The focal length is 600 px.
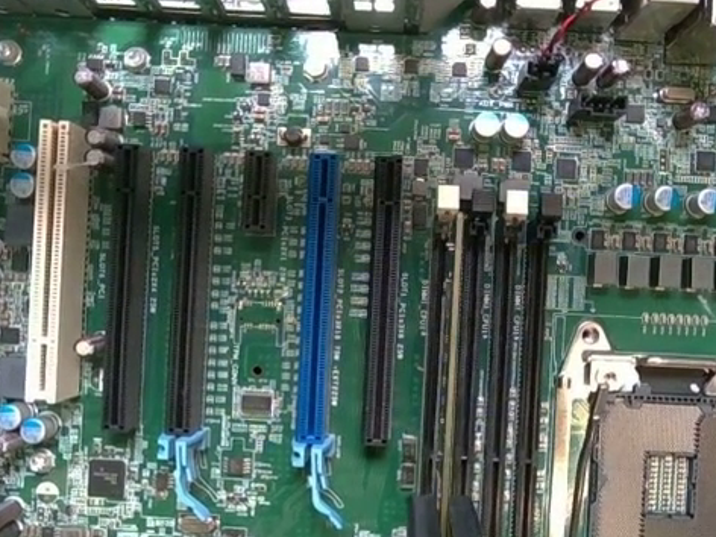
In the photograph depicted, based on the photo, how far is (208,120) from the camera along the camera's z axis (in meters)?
0.20

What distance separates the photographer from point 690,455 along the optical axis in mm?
184

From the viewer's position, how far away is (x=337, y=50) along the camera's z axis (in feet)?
0.65

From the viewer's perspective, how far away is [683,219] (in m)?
0.19

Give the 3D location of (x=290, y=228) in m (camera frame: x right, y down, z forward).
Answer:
(-0.022, -0.013, 0.197)

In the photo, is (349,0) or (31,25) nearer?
(349,0)

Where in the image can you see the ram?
[451,358]

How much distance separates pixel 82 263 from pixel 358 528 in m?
0.12

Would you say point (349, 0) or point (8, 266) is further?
point (8, 266)

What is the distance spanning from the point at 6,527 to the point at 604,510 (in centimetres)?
19.2

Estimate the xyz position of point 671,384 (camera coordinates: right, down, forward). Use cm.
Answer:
(10.2, 3.8, 18.6)

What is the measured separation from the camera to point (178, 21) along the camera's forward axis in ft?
0.66

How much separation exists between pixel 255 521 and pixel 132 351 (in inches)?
2.67

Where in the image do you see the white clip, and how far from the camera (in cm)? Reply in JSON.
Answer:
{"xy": [446, 197], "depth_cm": 17.6}

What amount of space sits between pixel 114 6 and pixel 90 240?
7.4 cm

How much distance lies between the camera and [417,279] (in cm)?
19.4

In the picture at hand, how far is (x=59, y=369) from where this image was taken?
18.7 centimetres

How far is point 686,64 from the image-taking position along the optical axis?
0.19 meters
